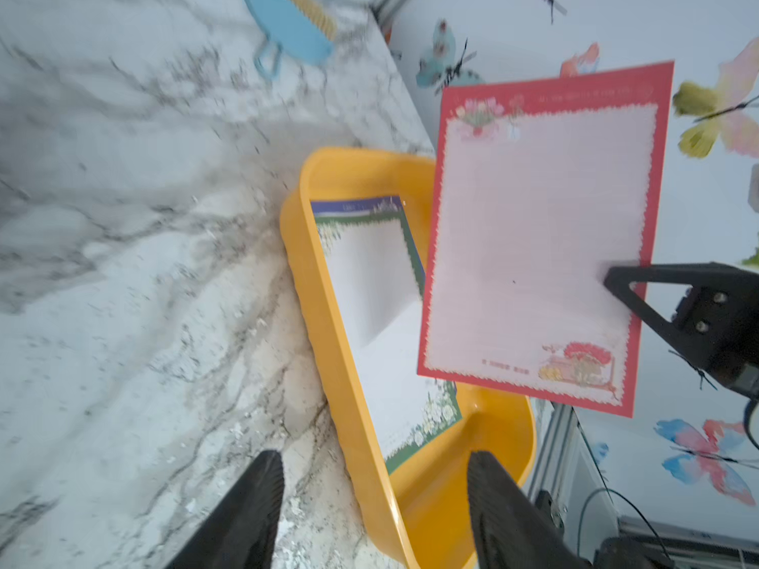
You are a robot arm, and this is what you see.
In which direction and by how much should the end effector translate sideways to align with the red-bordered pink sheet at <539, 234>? 12.9 centimetres to the right.
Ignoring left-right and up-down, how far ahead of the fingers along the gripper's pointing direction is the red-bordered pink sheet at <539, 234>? 18.3 centimetres.
